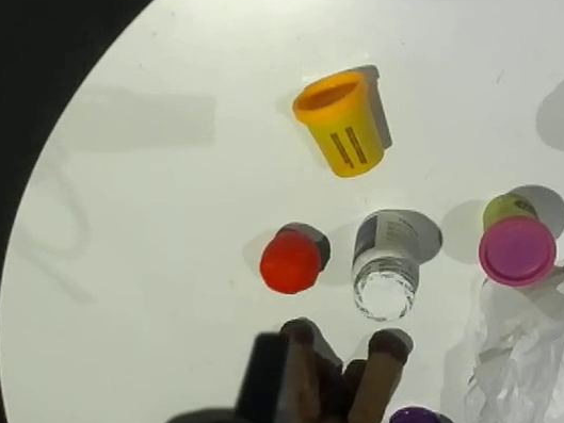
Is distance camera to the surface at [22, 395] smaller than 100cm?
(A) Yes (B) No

(A)

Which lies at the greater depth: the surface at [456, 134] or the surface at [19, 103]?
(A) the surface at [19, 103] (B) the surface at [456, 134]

(A)

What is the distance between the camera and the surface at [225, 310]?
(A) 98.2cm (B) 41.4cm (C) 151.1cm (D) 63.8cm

(D)

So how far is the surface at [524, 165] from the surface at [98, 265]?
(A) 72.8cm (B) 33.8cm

(B)

